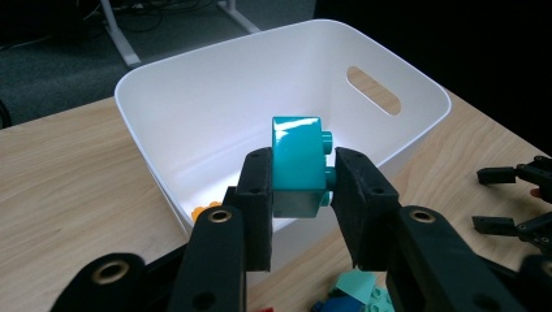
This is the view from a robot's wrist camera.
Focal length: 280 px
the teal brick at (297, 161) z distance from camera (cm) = 10.3
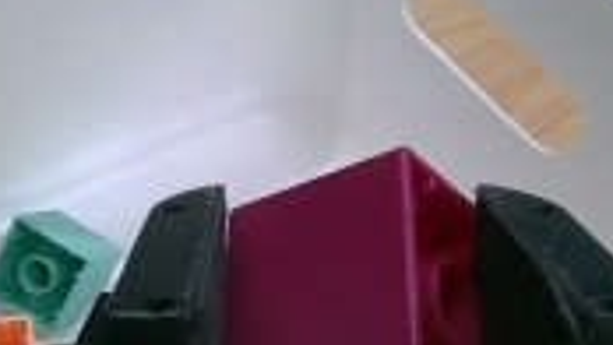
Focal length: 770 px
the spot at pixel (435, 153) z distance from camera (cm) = 30.3
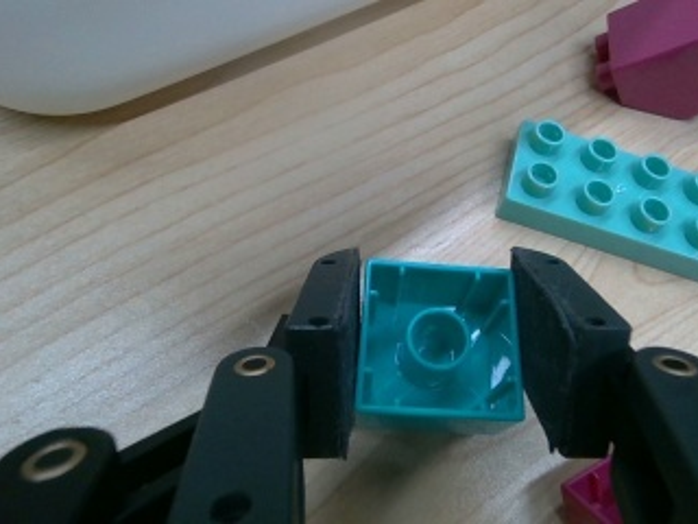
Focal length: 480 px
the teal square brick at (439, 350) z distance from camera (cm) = 8.7
